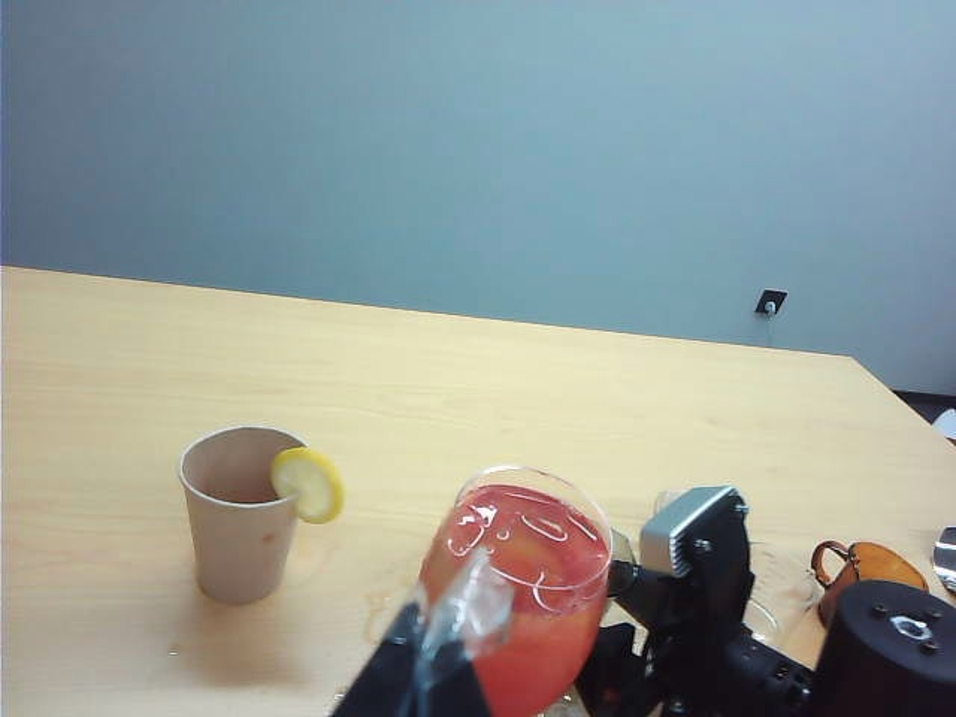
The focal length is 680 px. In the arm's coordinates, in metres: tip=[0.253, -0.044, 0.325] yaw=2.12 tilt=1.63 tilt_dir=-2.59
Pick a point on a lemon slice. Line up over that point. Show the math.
Lemon slice: pixel (309, 484)
Going straight down, the gripper lands: below the picture
Error right in the picture: about -0.068 m
Error up in the picture: about 0.253 m
Picture right, in the arm's axes = (cos(yaw), sin(yaw)) = (cos(2.12), sin(2.12)) = (-0.522, 0.853)
Picture up, in the arm's axes = (-sin(yaw), cos(yaw)) = (-0.853, -0.522)
Move = error right * picture right + error up * picture up = -0.068 * (-0.522, 0.853) + 0.253 * (-0.853, -0.522) = (-0.180, -0.190) m
Target = tip + move = (0.253, -0.044) + (-0.180, -0.190) = (0.073, -0.234) m
Distance to move = sqrt((-0.180)^2 + (-0.190)^2) = 0.262 m
Lined up before the move (within 0.02 m)? 0.262 >= 0.02, so no
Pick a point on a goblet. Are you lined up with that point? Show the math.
Goblet: pixel (523, 598)
Going straight down, the gripper lands: below the picture
Error right in the picture: about 0.038 m
Error up in the picture: about 0.116 m
Picture right, in the arm's axes = (cos(yaw), sin(yaw)) = (cos(2.12), sin(2.12)) = (-0.522, 0.853)
Picture up, in the arm's axes = (-sin(yaw), cos(yaw)) = (-0.853, -0.522)
Move = error right * picture right + error up * picture up = 0.038 * (-0.522, 0.853) + 0.116 * (-0.853, -0.522) = (-0.119, -0.028) m
Target = tip + move = (0.253, -0.044) + (-0.119, -0.028) = (0.134, -0.072) m
Distance to move = sqrt((-0.119)^2 + (-0.028)^2) = 0.122 m
Lined up (within 0.02 m)? 0.122 >= 0.02, so no
